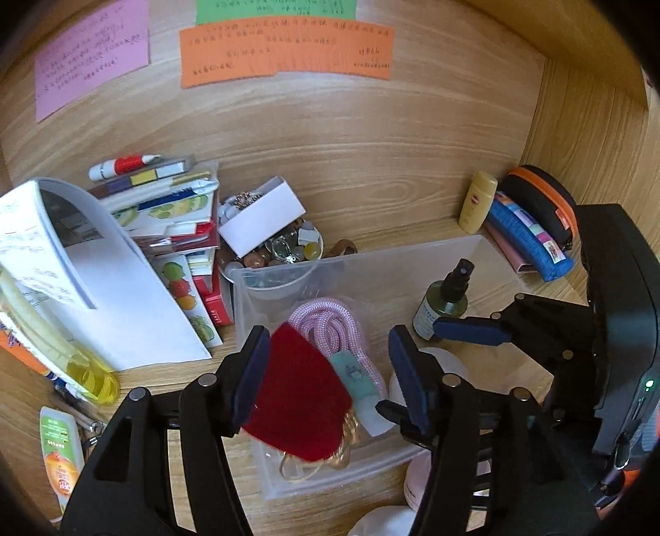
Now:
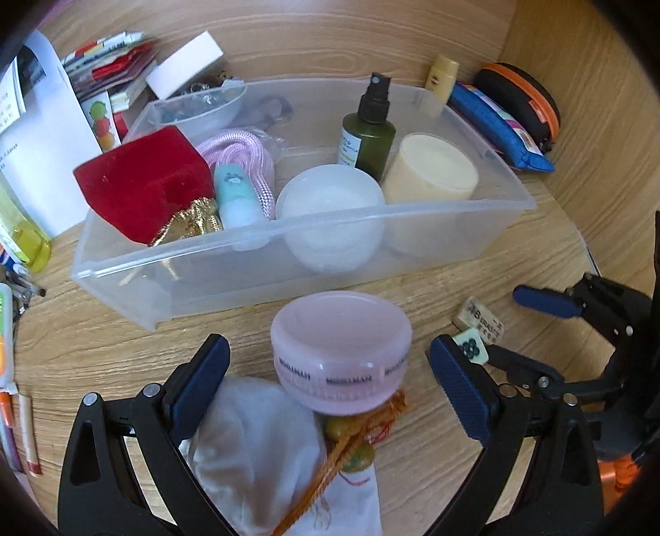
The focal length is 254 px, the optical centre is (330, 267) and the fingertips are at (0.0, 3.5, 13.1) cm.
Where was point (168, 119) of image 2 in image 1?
[256, 285]
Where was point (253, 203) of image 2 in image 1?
[377, 397]
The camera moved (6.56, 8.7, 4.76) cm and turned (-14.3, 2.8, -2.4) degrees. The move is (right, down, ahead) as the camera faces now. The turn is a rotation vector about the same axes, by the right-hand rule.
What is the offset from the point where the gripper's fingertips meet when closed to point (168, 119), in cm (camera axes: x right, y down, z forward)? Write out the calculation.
In image 1: (256, 285)
Lens distortion: too large to triangulate
Estimated depth ≈ 15.7 cm
Right of the camera ≈ -14.0 cm
Down from the camera ≈ -12.7 cm
Offset = (right, down, depth) − fingertips = (-14.0, -12.7, 15.7) − (0.0, 3.5, 13.1) = (-14.0, -16.2, 2.6) cm
Between the fingers? no
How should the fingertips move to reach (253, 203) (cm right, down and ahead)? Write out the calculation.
In image 1: (377, 397)
Lens distortion: too large to triangulate
Estimated depth ≈ 13.4 cm
Right of the camera ≈ -4.3 cm
Down from the camera ≈ -3.5 cm
Offset = (right, down, depth) − fingertips = (-4.3, -3.5, 13.4) − (0.0, 3.5, 13.1) = (-4.3, -7.0, 0.3) cm
Between the fingers? no
